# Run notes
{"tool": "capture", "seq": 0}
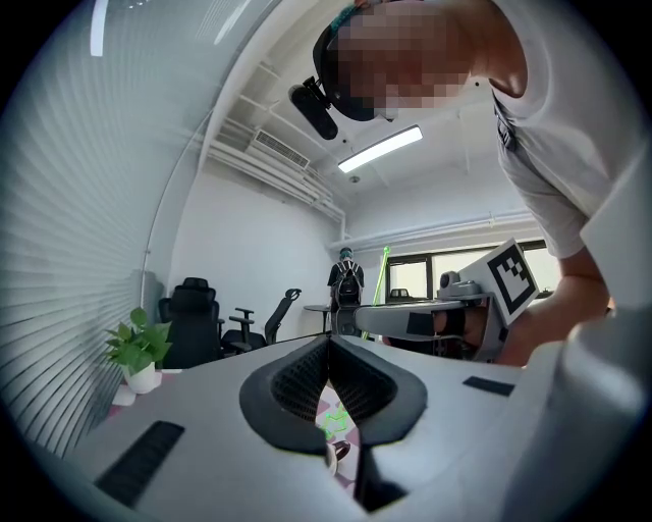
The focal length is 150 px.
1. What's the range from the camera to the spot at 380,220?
roughly 10.1 feet
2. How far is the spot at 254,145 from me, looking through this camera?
roughly 5.5 feet
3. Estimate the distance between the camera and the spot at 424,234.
roughly 7.3 feet
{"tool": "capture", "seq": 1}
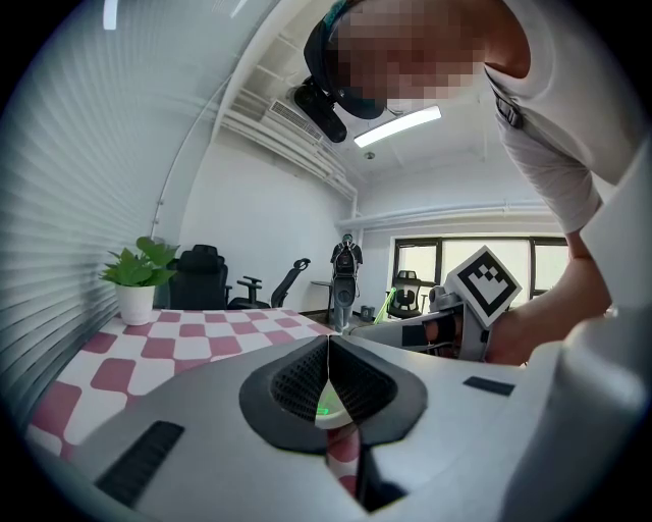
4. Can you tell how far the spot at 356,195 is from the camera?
roughly 10.4 feet
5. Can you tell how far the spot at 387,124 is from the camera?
roughly 4.7 feet
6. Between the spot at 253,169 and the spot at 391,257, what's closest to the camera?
the spot at 253,169
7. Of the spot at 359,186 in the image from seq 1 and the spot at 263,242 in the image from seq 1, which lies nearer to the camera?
the spot at 263,242 in the image from seq 1
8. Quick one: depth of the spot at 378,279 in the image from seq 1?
roughly 10.1 feet
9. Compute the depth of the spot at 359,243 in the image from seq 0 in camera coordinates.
roughly 9.9 feet
